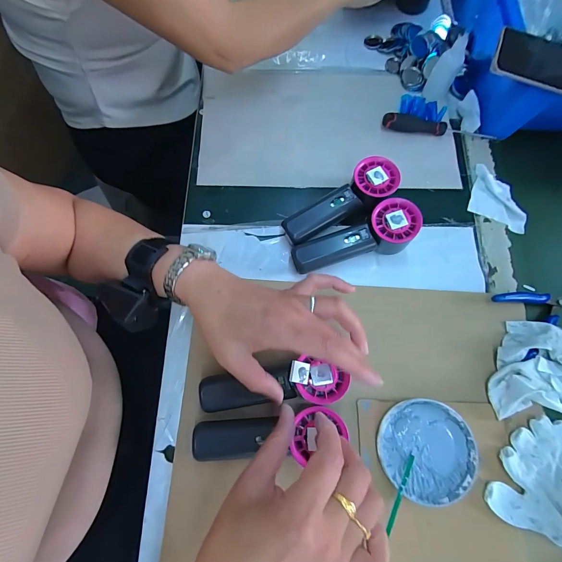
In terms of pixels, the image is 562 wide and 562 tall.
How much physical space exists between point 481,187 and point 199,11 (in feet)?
1.40

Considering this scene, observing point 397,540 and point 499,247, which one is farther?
point 499,247

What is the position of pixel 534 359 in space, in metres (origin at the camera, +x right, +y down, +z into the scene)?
(0.295, 0.091, 0.357)

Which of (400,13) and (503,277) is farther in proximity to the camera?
(400,13)

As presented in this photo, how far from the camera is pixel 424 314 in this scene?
1.261ft

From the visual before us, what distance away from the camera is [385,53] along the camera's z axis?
20.08 inches

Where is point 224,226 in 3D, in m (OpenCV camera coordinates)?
(-0.077, -0.074, 0.417)

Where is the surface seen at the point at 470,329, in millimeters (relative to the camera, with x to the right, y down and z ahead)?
(236, 60, 382)

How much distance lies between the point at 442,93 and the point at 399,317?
1.202 ft

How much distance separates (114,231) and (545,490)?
537 millimetres

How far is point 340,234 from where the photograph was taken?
0.38 metres

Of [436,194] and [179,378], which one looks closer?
[179,378]

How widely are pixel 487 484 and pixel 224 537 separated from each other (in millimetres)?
294

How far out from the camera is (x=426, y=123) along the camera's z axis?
45.2cm

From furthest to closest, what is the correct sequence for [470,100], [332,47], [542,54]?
[332,47] → [470,100] → [542,54]

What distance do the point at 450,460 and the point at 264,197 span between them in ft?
1.27

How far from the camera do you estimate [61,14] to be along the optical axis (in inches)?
14.75

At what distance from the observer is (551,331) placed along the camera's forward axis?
1.191 feet

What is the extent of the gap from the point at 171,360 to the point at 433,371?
310mm

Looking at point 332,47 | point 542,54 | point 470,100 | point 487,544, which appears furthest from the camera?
point 332,47

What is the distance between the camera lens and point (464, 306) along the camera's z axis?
0.39 m

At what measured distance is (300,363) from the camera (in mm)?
308

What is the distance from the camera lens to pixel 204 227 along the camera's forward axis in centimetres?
41.5
